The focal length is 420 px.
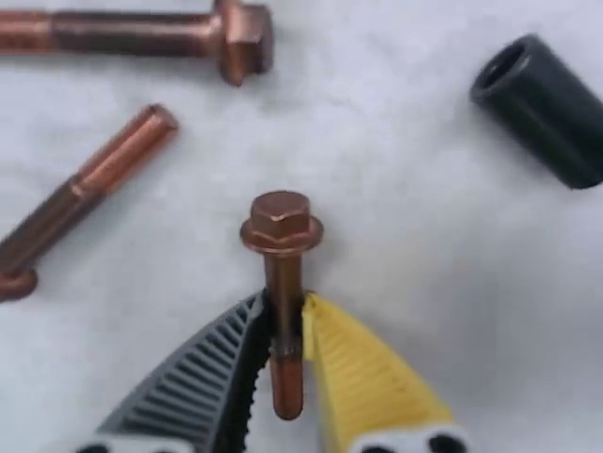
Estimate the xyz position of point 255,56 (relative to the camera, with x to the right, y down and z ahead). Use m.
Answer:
(-0.010, -0.036, 0.089)

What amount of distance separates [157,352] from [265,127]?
7.9cm

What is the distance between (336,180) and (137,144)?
0.05m

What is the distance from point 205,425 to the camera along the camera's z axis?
0.259 feet

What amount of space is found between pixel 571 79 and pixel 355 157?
0.161 feet

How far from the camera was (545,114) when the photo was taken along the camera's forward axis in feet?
0.30

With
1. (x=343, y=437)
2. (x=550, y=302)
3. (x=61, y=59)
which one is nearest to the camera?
(x=343, y=437)

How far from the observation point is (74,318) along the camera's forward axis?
0.13 metres

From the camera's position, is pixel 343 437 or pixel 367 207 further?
pixel 367 207

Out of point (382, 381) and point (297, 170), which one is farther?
point (297, 170)

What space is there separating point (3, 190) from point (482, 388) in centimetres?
15.2

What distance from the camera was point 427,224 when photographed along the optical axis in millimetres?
115

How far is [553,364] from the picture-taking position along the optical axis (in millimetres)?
132

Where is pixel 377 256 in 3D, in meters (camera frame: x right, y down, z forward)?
(0.021, 0.008, 0.119)

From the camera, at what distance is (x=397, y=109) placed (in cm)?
10.4

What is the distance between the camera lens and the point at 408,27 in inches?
3.82

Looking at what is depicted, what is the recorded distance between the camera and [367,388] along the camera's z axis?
0.09 m
